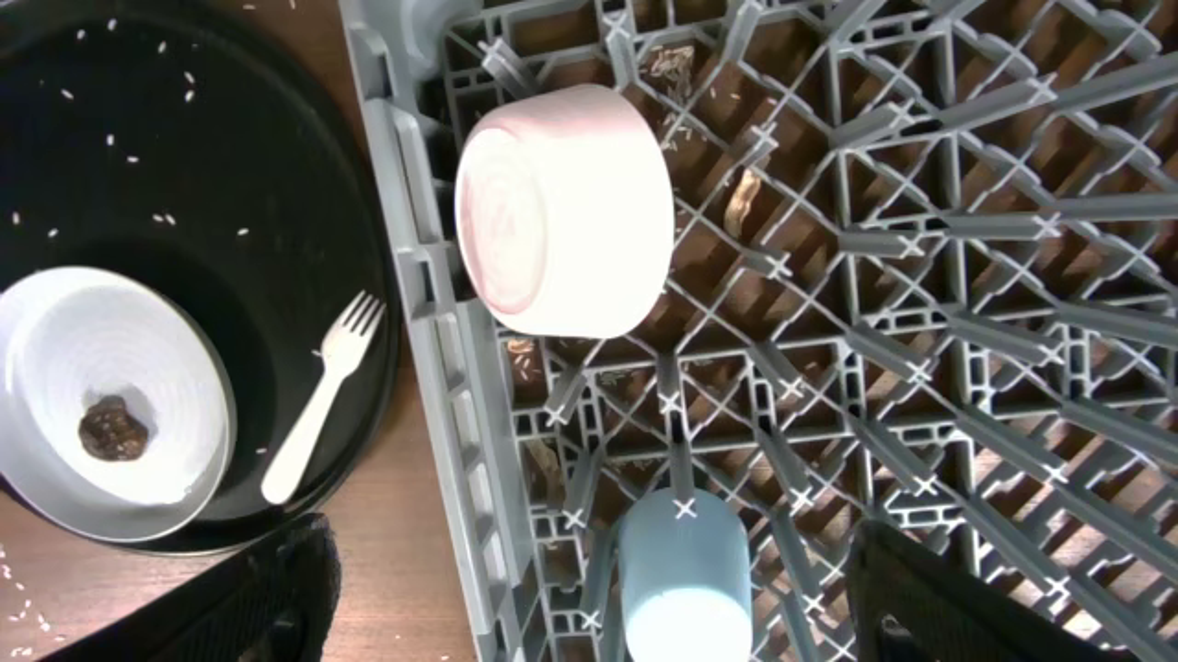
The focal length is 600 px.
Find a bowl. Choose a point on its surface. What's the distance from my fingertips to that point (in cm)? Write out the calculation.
Where the fingertips would meet: pixel (582, 549), depth ≈ 9.5 cm
Bowl: pixel (100, 341), depth ≈ 39.9 cm
Forward = object depth - fingertip depth = 39.9 - 9.5 = 30.4 cm
Right of the fingertips ≈ -32.6 cm
Down from the fingertips ≈ -2.7 cm
Distance = √(forward² + right² + down²) = √(30.4² + (-32.6)² + (-2.7)²) = 44.7 cm
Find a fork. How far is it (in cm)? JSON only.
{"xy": [354, 330], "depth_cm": 37.1}
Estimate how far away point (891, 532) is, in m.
0.085
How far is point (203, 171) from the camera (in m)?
0.372
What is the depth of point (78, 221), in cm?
38.9
